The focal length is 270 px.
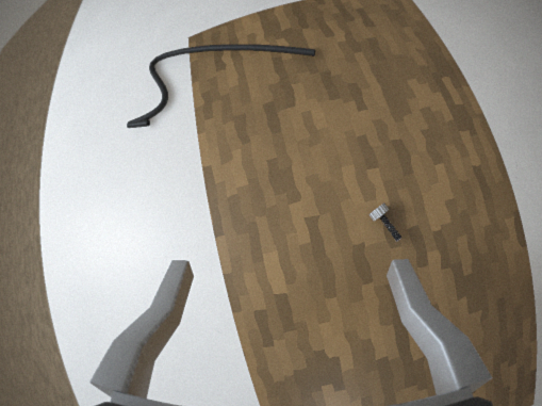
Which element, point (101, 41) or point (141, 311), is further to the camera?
point (101, 41)

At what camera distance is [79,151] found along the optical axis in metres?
0.269

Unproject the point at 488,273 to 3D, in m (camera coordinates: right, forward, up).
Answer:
(0.171, 0.159, -0.054)

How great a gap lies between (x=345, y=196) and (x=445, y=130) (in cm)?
10.5

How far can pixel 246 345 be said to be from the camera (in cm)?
19.1

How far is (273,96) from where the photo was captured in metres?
0.222

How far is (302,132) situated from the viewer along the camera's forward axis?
211mm

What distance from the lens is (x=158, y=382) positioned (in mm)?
200

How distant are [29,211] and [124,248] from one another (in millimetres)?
1981

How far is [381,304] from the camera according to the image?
175 mm

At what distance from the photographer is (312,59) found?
0.222m

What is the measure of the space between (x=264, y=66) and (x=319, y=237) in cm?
16.2

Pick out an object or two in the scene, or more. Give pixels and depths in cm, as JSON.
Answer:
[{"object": "bolt", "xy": [384, 221], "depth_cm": 17.8}]

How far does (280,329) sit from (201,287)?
71mm

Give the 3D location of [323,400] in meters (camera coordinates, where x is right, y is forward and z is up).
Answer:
(0.039, 0.170, -0.154)

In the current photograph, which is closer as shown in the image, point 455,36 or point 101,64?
point 455,36

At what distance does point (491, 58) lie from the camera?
186 millimetres

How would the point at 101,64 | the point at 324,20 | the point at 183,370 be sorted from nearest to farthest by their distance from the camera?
the point at 183,370 → the point at 324,20 → the point at 101,64
